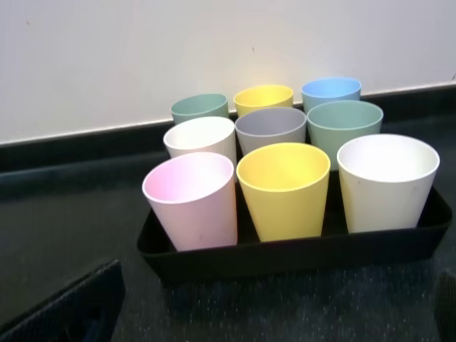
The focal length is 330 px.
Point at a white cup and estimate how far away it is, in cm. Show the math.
Position in the image: (387, 162)
Edge pixels: (386, 134), (394, 228)
Size in the image = √((394 - 386)² + (228 - 134)²) = 94 px
Actual size ≈ 8.0 cm
Distance from the camera = focal length × actual size / size in the image = 330 × 8.0 / 94 = 28.1 cm
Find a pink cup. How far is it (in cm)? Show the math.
Position in the image: (189, 185)
Edge pixels: (185, 154), (196, 248)
Size in the image = √((196 - 185)² + (248 - 154)²) = 95 px
Actual size ≈ 8.5 cm
Distance from the camera = focal length × actual size / size in the image = 330 × 8.5 / 95 = 29.5 cm
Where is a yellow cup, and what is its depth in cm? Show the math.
Position in the image: (282, 169)
Edge pixels: (280, 143), (291, 238)
Size in the image = √((291 - 280)² + (238 - 143)²) = 96 px
Actual size ≈ 8.4 cm
Distance from the camera = focal length × actual size / size in the image = 330 × 8.4 / 96 = 28.9 cm
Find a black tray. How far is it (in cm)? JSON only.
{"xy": [343, 248], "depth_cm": 26.4}
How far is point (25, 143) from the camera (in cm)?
48.4
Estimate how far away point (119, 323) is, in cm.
26.1
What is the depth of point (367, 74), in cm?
45.9
